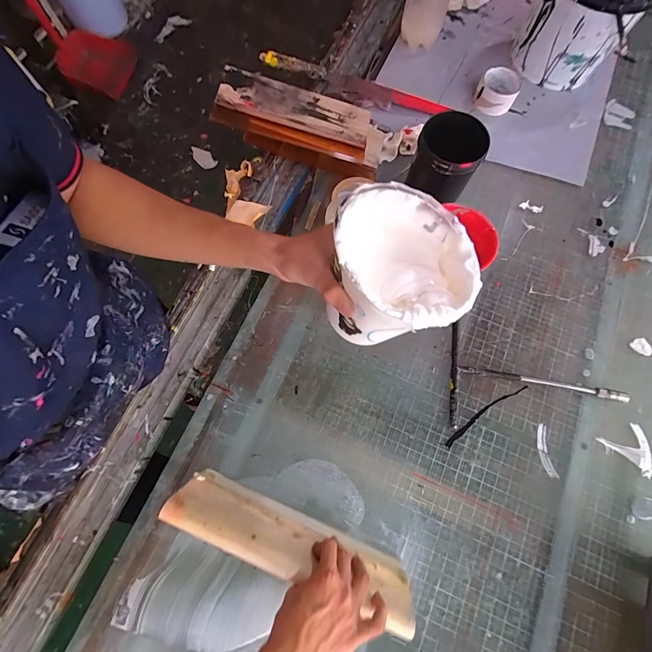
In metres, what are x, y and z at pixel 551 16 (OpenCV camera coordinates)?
(0.384, -0.526, 0.589)

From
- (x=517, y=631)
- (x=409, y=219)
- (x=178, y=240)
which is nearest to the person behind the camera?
(x=409, y=219)

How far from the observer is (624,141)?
69.2 cm

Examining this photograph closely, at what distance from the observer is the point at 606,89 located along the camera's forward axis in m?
0.69

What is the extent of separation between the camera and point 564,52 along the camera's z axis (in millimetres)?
634

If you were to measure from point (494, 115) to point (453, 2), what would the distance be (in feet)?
0.97

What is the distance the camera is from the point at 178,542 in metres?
0.50

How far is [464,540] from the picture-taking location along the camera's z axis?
0.51m

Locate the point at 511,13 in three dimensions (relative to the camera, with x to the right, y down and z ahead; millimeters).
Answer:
(388, -654, 725)

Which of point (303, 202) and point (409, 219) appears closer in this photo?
point (409, 219)

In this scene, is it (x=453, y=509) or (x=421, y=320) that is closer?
(x=421, y=320)

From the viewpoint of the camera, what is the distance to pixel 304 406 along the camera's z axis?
1.840 ft

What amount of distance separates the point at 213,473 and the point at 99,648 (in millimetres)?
256

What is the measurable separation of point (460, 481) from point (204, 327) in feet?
1.58

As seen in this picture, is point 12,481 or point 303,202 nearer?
point 12,481

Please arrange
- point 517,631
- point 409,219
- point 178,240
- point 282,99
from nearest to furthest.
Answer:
point 409,219 → point 178,240 → point 517,631 → point 282,99

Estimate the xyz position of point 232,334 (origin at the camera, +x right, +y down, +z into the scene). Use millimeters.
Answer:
(-378, 34, 1399)

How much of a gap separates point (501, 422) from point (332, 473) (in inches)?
11.11

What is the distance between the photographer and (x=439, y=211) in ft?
0.91

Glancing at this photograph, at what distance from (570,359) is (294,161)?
61.8cm

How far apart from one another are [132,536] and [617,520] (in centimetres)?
71.5

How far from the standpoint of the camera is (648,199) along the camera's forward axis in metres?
0.66

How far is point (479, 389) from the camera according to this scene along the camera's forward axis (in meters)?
0.57
